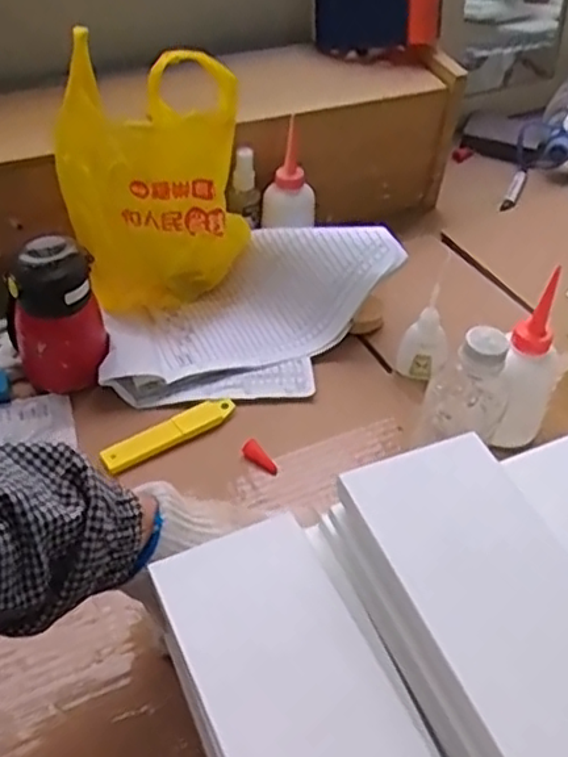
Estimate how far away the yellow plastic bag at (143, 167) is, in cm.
73.0
